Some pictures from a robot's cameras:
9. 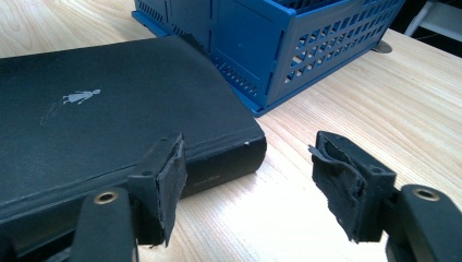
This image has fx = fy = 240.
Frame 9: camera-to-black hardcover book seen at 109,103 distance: 161 mm.
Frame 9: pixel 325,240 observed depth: 154 mm.
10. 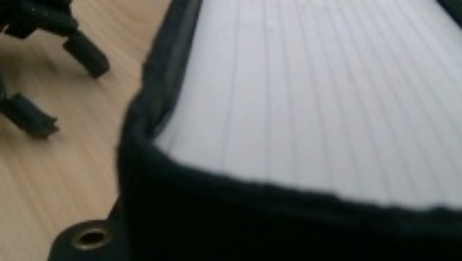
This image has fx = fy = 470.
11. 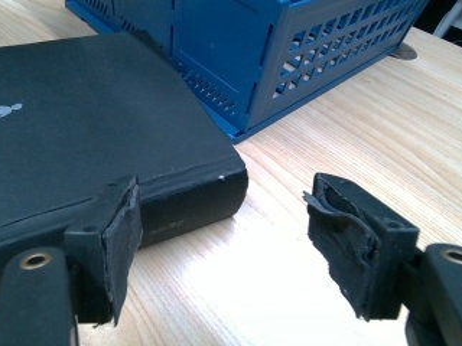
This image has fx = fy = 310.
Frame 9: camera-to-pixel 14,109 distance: 149 mm.
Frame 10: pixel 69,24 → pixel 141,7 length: 113 mm.
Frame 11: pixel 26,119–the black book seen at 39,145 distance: 21 mm.
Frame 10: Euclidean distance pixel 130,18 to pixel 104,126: 143 mm.
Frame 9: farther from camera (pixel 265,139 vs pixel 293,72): Pixel 293,72.
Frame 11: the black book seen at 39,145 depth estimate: 139 mm.
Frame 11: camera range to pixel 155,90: 180 mm.
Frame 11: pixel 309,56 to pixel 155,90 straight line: 114 mm.
